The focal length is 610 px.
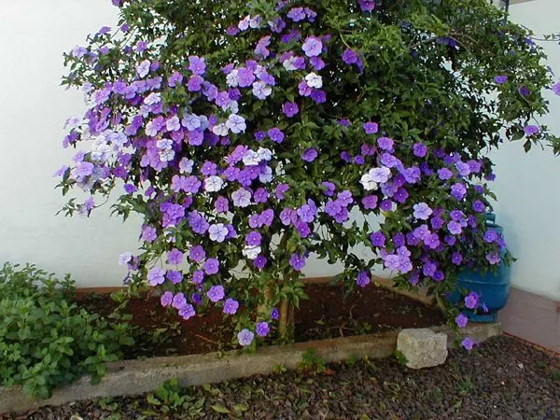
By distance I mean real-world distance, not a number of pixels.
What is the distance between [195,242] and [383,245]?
747 mm

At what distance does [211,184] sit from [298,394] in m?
1.11

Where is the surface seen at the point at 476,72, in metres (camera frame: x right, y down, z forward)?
(0.89, -0.62, 2.75)

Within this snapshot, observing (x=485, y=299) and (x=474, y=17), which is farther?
(x=485, y=299)

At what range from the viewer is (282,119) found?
8.48 feet

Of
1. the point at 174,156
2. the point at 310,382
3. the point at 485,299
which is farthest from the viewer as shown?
the point at 485,299

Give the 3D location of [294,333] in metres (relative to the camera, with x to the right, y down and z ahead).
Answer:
(0.08, 0.67, 3.32)

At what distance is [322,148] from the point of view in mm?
2562

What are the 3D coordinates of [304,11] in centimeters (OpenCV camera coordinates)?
(10, -81, 248)

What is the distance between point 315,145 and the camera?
2432mm

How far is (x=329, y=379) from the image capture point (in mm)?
2955

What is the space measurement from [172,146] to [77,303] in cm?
164

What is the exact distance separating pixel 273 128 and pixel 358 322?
1564 millimetres

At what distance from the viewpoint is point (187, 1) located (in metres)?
2.74

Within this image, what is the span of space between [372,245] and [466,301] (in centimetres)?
62

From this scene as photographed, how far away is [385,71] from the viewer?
2.59 m

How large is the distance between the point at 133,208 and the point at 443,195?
1.25 metres

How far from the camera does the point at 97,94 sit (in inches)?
103

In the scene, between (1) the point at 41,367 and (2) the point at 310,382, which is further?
(2) the point at 310,382

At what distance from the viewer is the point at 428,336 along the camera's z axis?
3.17 meters

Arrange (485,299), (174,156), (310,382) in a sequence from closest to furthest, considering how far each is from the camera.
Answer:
(174,156) → (310,382) → (485,299)

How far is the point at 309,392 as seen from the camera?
283cm

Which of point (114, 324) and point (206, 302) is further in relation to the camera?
point (114, 324)
